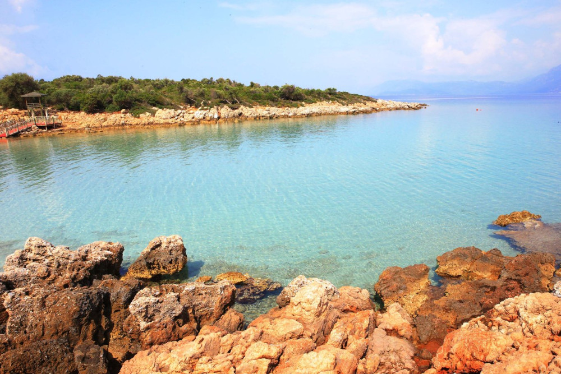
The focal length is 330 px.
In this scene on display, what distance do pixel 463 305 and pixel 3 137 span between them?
4733cm

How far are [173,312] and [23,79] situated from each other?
53.6 metres

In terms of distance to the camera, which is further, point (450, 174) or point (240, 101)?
point (240, 101)

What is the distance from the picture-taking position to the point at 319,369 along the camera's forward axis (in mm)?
5066

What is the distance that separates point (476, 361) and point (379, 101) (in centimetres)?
7851

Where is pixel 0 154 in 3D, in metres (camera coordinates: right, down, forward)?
(-24.93, -2.89, 29.17)

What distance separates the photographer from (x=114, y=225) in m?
14.1

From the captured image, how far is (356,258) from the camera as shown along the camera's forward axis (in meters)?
11.1

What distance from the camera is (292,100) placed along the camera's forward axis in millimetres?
67250

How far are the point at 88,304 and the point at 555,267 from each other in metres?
12.3

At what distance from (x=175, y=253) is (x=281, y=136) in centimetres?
2850

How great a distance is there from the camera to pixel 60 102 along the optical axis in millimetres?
47469

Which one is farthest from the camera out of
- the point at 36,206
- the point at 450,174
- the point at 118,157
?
the point at 118,157

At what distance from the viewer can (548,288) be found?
26.8ft

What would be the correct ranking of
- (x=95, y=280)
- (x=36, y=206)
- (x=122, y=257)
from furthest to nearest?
(x=36, y=206)
(x=122, y=257)
(x=95, y=280)

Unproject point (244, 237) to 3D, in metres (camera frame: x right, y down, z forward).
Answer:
(-1.41, 1.97, 12.80)

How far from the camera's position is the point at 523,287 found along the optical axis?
25.9 feet

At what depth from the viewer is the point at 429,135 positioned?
35594 mm

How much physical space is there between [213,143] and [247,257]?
2460cm

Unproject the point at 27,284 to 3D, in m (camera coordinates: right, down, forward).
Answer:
(-5.97, 2.29, 7.73)

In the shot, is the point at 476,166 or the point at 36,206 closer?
the point at 36,206

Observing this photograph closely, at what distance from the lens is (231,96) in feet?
195
